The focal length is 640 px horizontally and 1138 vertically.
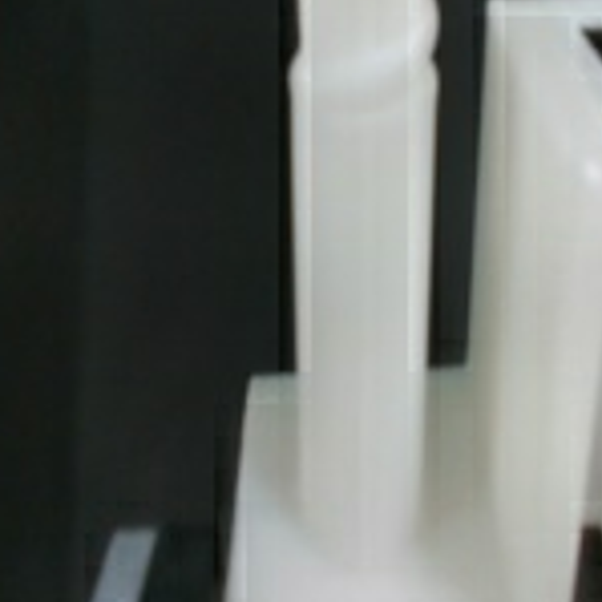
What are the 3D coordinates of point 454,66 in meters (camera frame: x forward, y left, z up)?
(0.175, -0.043, 0.037)

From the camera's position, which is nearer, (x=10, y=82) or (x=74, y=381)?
(x=74, y=381)

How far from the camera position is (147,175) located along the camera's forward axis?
18.1 centimetres

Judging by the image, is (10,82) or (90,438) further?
(10,82)

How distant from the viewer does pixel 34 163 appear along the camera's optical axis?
18.7 centimetres

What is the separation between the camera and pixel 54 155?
18.7cm

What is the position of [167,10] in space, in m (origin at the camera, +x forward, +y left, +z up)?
(0.191, 0.040, 0.049)

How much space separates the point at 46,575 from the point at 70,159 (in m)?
0.064

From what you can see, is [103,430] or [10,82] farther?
[10,82]

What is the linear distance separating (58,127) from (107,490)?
63 mm

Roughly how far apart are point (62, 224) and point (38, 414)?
0.030m

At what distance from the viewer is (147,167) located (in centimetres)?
18.2

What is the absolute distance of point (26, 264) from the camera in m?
0.181

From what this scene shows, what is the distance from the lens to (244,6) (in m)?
0.188

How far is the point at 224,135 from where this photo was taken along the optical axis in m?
0.181

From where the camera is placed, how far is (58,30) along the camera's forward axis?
0.638 feet

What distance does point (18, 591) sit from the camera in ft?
0.538

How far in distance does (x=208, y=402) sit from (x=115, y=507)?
0.026 meters

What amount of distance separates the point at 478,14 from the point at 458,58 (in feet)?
0.033

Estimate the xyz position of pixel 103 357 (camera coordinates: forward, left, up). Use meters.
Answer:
(0.173, 0.052, -0.008)

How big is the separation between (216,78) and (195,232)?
2.7cm
